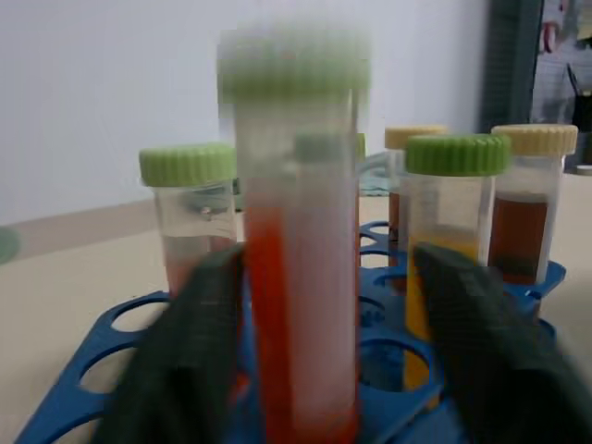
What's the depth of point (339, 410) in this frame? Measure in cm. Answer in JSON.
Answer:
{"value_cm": 9.4}
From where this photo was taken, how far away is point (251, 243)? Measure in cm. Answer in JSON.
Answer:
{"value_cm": 8.8}
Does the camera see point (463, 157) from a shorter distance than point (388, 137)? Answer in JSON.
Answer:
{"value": true}
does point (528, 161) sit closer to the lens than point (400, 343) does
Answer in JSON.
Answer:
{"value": false}
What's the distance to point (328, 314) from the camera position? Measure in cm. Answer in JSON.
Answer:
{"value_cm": 8.8}
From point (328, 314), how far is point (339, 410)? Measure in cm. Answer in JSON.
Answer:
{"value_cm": 2.8}
